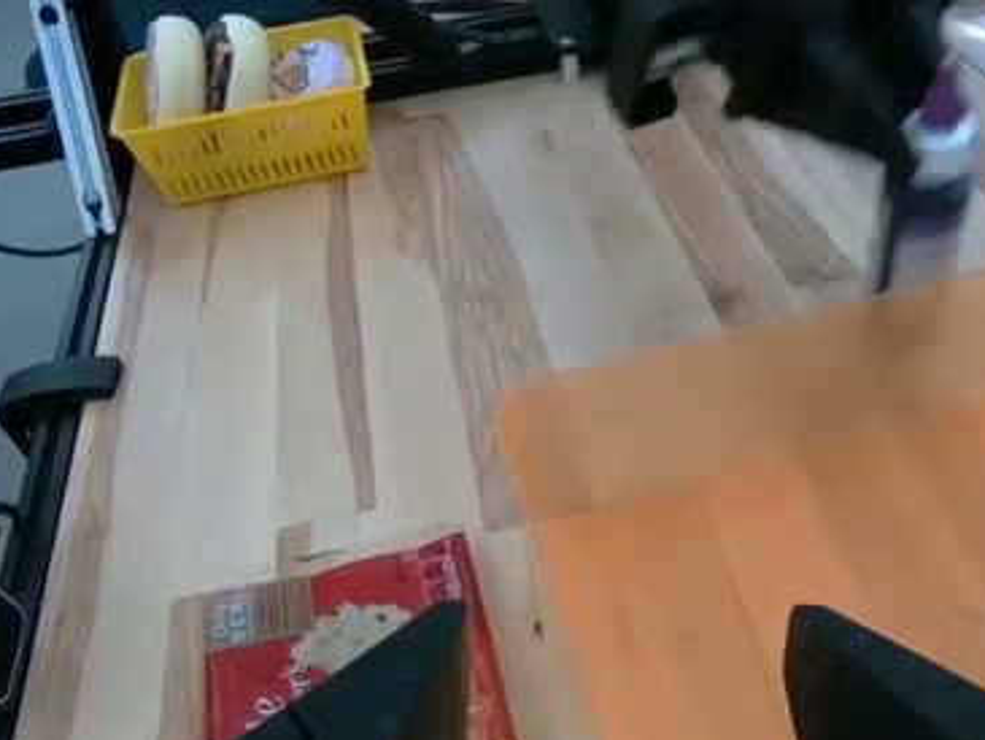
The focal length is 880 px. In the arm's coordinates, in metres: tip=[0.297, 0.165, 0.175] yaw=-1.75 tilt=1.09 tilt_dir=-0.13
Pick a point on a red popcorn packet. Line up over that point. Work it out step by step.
Red popcorn packet: pixel (292, 625)
Spot straight below the gripper: below the image
Offset right in the image ≈ -0.125 m
Offset up in the image ≈ 0.122 m
Image right, in the arm's axes = (cos(yaw), sin(yaw)) = (cos(-1.75), sin(-1.75)) = (-0.178, -0.984)
Image up, in the arm's axes = (-sin(yaw), cos(yaw)) = (0.984, -0.178)
Move = offset right × image right + offset up × image up = -0.125 × (-0.178, -0.984) + 0.122 × (0.984, -0.178) = (0.142, 0.101) m
Target = tip + move = (0.297, 0.165) + (0.142, 0.101) = (0.439, 0.266) m
Length of the move = √(0.142² + 0.101²) = 0.174 m
Lined up to begin with (within 0.02 m)? 0.174 ≥ 0.02, so no
